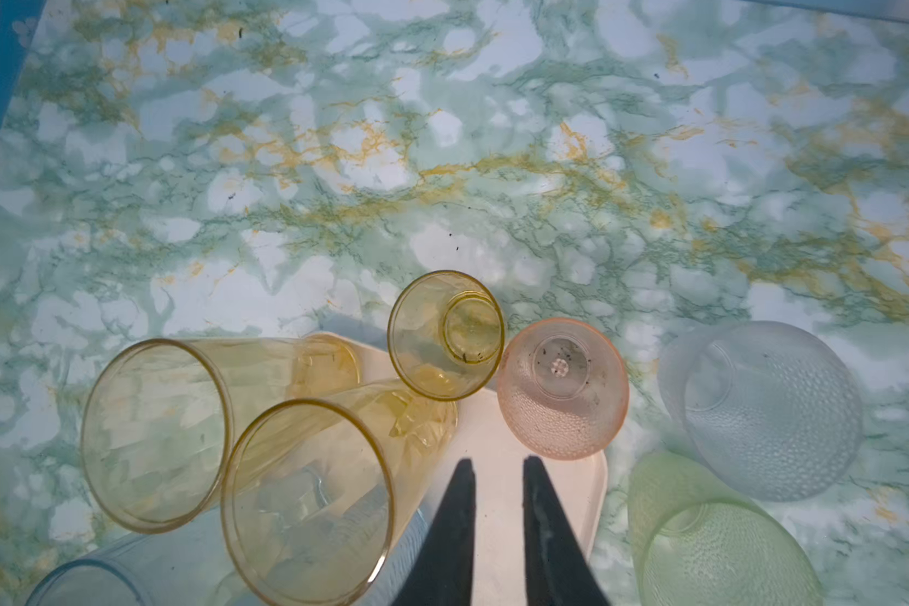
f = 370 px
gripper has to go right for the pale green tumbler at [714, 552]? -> yep
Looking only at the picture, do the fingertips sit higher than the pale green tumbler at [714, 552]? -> yep
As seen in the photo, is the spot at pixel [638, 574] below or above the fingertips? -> below
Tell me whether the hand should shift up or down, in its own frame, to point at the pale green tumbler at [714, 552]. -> down
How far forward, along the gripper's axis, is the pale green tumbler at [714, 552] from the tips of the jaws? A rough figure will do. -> 3 cm
